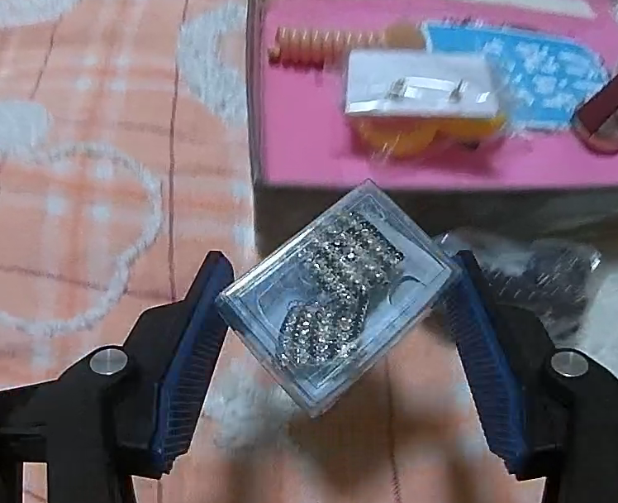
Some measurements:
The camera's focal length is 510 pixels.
(1) Between point (x=35, y=412) and point (x=449, y=109), which is at greater depth?
Solution: Point (x=449, y=109), I'd say.
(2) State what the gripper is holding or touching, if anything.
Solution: The gripper is holding a small clear plastic box with sparkly jewelry inside.
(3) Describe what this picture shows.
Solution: A gripper holds a small clear box of sparkly jewelry above an orange patterned cloth, with a pink-lined box of small items behind it.
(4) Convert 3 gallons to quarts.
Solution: 12 quarts
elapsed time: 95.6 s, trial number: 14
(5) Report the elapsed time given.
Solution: The elapsed time is 95.6 s.
(6) how far away is the point at (x=512, y=167) from the camera in this shot
No need to be exact.
Solution: It's roughly 221 millimeters from the lens.
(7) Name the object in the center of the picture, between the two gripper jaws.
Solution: a small clear plastic box
